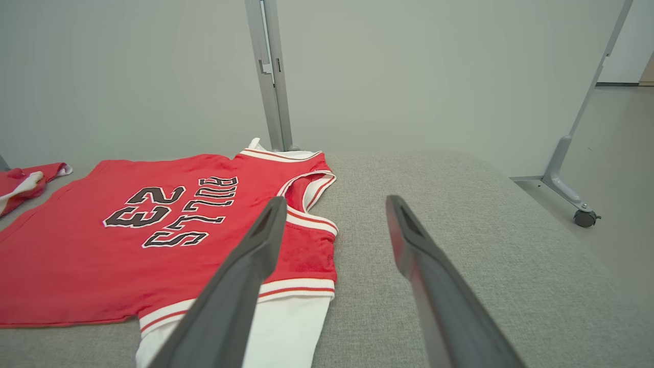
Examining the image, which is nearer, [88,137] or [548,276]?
[548,276]

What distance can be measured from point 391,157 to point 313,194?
0.621 feet

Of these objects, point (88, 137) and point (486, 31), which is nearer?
point (486, 31)

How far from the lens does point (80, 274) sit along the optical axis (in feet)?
0.779

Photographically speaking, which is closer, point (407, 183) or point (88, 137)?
point (407, 183)

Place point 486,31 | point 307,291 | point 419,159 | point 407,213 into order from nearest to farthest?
point 407,213, point 307,291, point 419,159, point 486,31

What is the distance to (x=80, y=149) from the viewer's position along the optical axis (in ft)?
2.542

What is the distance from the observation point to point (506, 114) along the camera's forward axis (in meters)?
0.777

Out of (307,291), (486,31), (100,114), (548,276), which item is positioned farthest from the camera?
(100,114)

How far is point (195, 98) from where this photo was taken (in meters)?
0.707

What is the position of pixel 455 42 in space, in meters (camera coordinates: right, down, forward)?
(0.344, -0.378, 0.662)

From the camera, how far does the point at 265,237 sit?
0.079m

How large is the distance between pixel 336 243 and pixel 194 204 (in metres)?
0.191

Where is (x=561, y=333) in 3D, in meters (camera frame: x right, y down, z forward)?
(0.190, 0.122, 0.194)

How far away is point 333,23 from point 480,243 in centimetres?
61.2

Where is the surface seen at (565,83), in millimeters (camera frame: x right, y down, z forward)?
(717, -303, 725)

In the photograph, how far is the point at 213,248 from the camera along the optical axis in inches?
10.16

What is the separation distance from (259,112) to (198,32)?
0.802 feet

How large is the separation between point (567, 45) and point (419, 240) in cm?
96.2

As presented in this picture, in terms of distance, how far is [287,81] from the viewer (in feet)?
2.314

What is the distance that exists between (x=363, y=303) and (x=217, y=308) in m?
0.182

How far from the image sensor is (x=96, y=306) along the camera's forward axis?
206mm

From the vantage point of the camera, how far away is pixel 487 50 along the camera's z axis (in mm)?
674
